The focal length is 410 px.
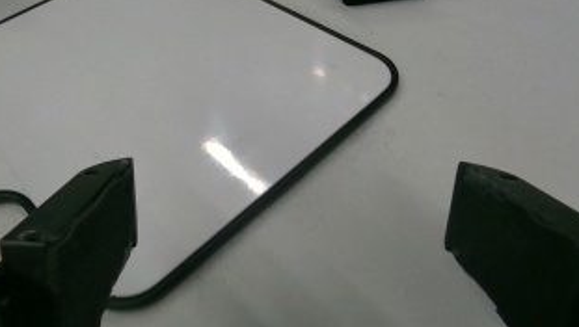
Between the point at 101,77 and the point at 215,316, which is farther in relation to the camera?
the point at 101,77

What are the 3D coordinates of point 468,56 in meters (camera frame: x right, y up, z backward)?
(0.085, 0.052, -0.202)

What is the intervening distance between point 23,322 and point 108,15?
21.0 centimetres

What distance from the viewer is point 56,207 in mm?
69

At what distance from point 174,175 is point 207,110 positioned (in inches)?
1.42

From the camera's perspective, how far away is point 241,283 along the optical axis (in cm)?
13.4

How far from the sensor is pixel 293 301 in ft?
0.43

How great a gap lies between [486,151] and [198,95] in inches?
4.86

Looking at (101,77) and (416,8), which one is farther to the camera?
(416,8)

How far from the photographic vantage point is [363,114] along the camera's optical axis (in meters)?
0.17

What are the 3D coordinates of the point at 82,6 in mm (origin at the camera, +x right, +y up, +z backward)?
(-127, 97, -234)

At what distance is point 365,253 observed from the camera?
0.14 m

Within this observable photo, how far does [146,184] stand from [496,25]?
0.19 metres

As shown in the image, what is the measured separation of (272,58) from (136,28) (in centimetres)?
8.3

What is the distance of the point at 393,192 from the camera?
0.509 ft

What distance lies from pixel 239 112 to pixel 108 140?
0.190 feet

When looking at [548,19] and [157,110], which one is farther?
[548,19]

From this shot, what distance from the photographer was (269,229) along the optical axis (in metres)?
0.15

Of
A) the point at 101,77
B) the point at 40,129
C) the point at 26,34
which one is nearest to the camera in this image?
the point at 40,129

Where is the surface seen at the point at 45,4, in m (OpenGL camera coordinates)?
(-0.153, 0.100, -0.237)

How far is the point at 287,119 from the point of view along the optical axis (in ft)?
0.57

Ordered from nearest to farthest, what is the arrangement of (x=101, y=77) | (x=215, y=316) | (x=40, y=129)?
(x=215, y=316) < (x=40, y=129) < (x=101, y=77)

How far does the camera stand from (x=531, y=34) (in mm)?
211
